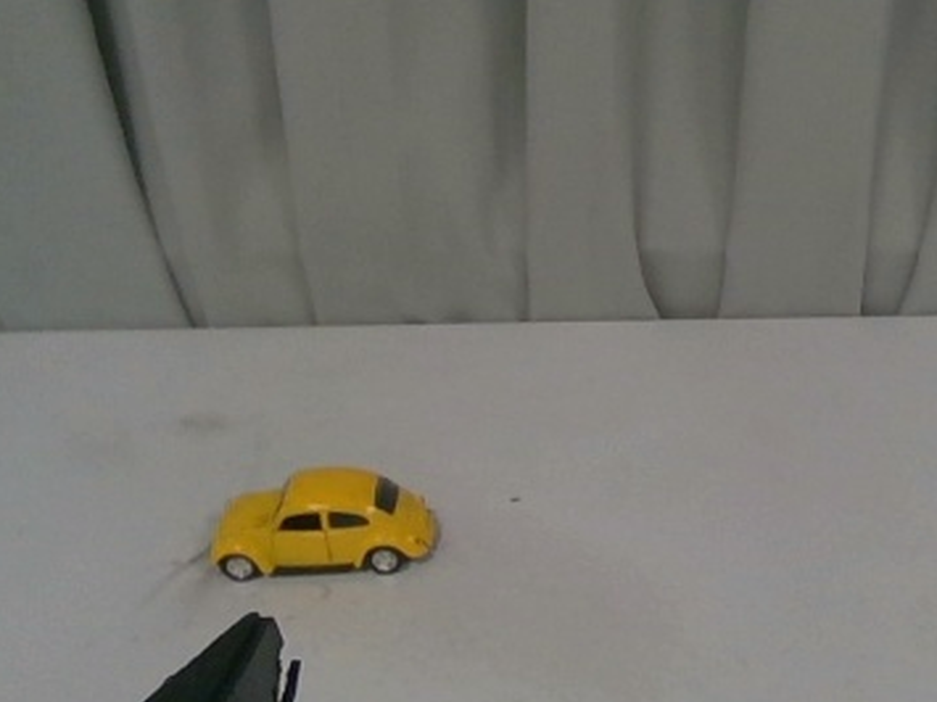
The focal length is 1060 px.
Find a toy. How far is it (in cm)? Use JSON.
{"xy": [333, 518], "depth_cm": 46.4}
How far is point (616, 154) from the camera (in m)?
0.598
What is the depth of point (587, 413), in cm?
62.8
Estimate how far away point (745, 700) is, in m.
0.435
